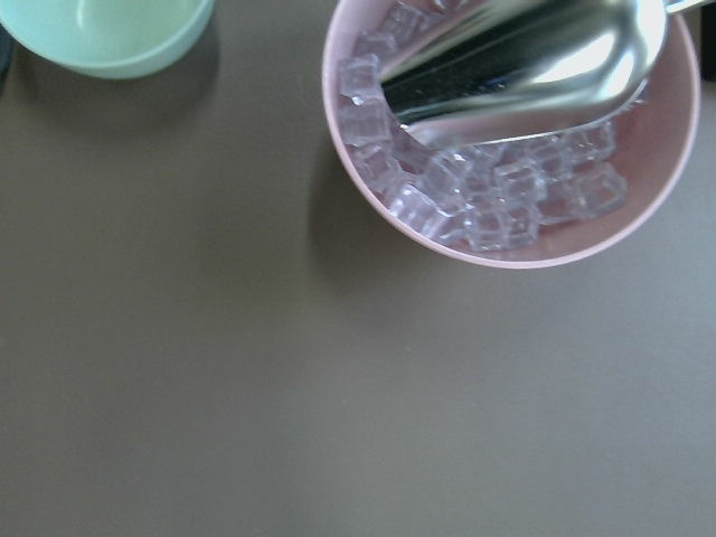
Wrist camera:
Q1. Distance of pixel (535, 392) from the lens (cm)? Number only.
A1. 34.8

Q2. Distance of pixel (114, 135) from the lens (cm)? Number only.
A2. 34.8

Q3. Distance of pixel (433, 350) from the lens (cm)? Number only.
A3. 34.7

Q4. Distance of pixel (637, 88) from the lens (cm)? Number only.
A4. 27.2

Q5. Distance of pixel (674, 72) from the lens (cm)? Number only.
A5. 28.2

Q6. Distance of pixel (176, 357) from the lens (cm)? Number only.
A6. 33.6

